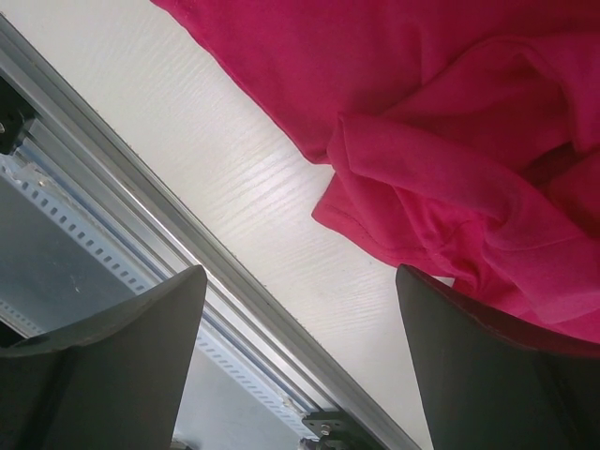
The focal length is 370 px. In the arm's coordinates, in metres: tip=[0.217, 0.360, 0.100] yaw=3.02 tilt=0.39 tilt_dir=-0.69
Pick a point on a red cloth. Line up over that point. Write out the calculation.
Red cloth: pixel (451, 112)
Where the gripper would land: (340, 186)
Offset right in the picture ≈ 0.048 m
Offset up in the picture ≈ 0.047 m
Picture right, in the arm's axes = (cos(yaw), sin(yaw)) = (cos(3.02), sin(3.02)) = (-0.993, 0.121)
Picture up, in the arm's axes = (-sin(yaw), cos(yaw)) = (-0.121, -0.993)
Move = offset right * picture right + offset up * picture up = 0.048 * (-0.993, 0.121) + 0.047 * (-0.121, -0.993) = (-0.053, -0.041) m
Target = tip + move = (0.217, 0.360) + (-0.053, -0.041) = (0.164, 0.319) m
Distance to move = sqrt((-0.053)^2 + (-0.041)^2) = 0.067 m
Already lined up (within 0.02 m)? 0.067 >= 0.02, so no
